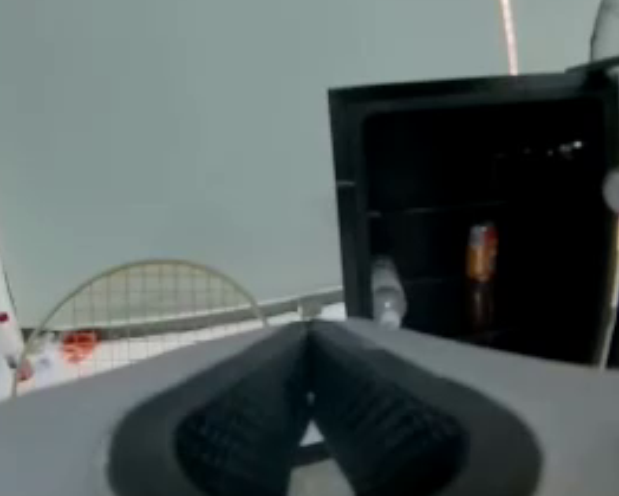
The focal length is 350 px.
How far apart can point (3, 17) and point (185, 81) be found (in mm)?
590

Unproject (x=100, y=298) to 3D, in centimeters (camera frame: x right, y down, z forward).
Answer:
(-60.7, 17.5, 98.4)

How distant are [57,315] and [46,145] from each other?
0.514m

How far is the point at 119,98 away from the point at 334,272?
784mm

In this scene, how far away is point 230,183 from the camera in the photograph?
3.096 feet

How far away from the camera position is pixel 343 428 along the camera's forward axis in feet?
0.344

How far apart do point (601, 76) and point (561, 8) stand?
114.0 cm

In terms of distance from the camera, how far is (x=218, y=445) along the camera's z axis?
0.261 ft

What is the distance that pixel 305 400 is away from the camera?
0.117 metres

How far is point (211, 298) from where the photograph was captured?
1.048 m

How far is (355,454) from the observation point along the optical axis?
10.2 centimetres

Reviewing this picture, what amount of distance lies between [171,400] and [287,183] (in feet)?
3.040

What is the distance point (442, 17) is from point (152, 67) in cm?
90.4

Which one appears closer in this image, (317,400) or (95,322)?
(317,400)

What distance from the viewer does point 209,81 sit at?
0.846 m

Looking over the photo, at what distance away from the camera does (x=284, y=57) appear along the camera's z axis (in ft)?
2.843

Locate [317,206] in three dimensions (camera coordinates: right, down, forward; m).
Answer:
(0.024, -0.116, 1.011)

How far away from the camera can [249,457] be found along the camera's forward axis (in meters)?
0.092

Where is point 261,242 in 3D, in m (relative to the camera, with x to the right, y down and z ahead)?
(-0.135, -0.014, 1.009)

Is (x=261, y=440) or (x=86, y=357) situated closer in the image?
(x=261, y=440)

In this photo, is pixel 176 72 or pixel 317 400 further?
pixel 176 72
